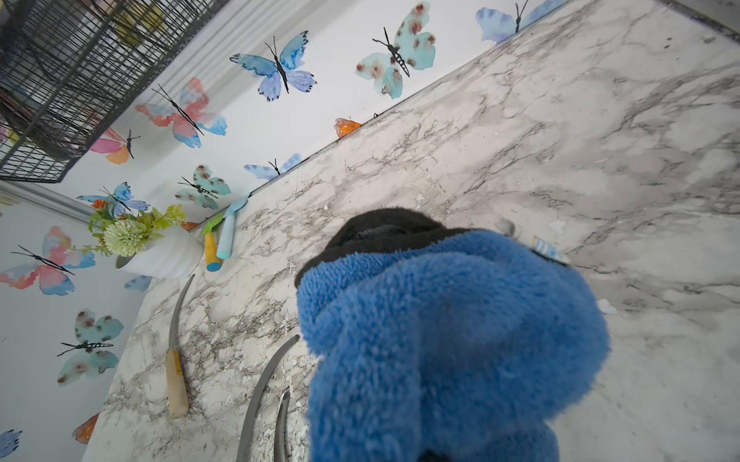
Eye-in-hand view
**Question:** Find the depth of point column 518, row 179.
**Answer:** About 30.9cm

**Question:** Find the depth of point column 405, row 47.
**Answer:** About 45.0cm

**Question:** Find the depth of point column 468, row 101.
**Answer:** About 40.5cm

